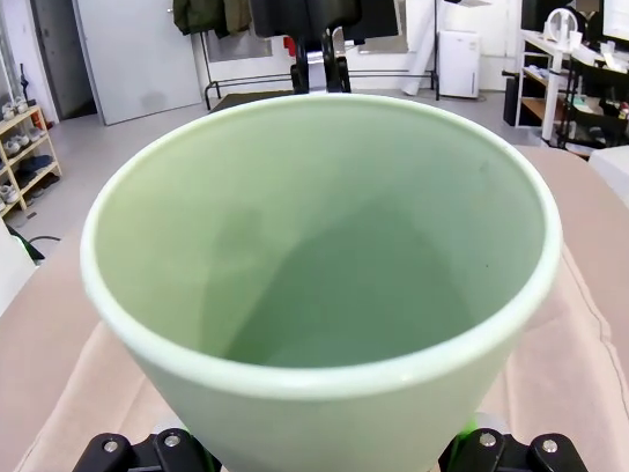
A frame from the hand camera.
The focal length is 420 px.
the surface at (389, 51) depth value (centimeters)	332.3
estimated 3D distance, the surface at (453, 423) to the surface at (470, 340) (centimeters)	2.6
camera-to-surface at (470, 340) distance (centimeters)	5.0
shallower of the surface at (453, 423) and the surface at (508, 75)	surface at (453, 423)
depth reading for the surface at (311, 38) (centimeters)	21.7
